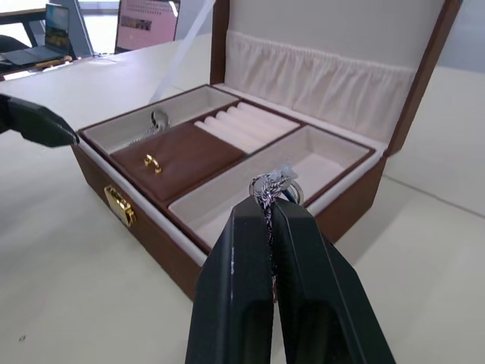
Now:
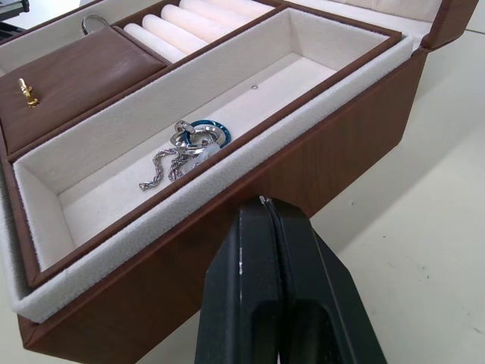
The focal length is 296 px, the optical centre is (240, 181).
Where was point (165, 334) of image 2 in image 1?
out of view
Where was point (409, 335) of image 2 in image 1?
out of view
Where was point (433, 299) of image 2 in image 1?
out of view
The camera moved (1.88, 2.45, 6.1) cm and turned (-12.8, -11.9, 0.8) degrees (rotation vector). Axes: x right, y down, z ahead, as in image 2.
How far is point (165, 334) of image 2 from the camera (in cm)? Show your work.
Same point in image 1: out of view, so can't triangulate
Depth by eye: about 10.7 cm
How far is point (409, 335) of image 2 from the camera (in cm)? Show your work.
Same point in image 1: out of view, so can't triangulate
Depth by eye: about 9.8 cm
